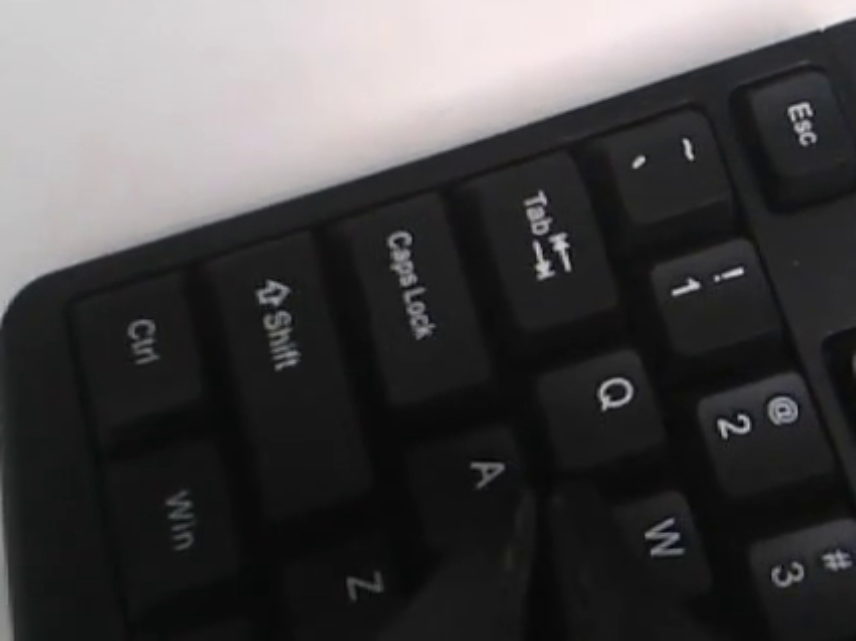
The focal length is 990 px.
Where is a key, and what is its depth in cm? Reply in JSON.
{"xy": [310, 461], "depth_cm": 13.0}
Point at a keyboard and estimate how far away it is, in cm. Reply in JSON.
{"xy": [712, 296], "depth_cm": 13.1}
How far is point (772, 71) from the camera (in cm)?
14.0
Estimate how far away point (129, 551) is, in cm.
13.1
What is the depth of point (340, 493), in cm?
12.9
